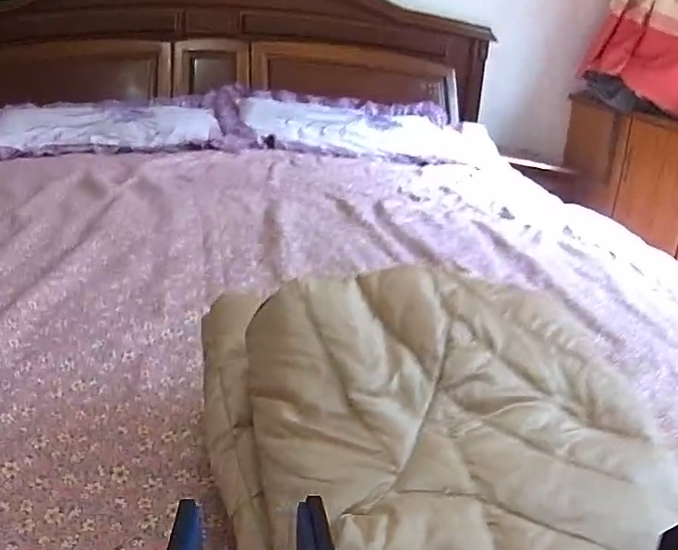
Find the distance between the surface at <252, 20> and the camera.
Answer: roughly 71.1 inches
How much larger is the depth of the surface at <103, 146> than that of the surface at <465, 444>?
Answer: roughly 42.1 inches
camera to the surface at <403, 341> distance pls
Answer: roughly 10.5 inches
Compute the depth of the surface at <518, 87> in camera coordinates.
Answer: roughly 87.0 inches
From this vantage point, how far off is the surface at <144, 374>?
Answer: roughly 15.7 inches
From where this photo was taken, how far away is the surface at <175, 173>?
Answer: roughly 41.4 inches
